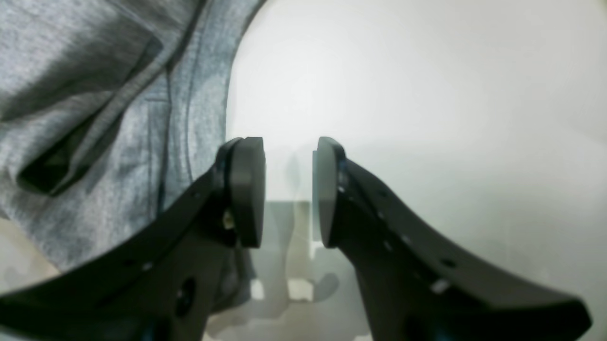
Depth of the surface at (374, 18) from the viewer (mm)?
129

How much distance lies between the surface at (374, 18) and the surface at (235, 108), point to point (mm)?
82

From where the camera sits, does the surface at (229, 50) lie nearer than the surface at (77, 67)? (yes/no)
no

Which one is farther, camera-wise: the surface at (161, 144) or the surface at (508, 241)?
surface at (508, 241)

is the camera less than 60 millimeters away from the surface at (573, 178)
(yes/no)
no

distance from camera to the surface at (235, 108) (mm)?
130

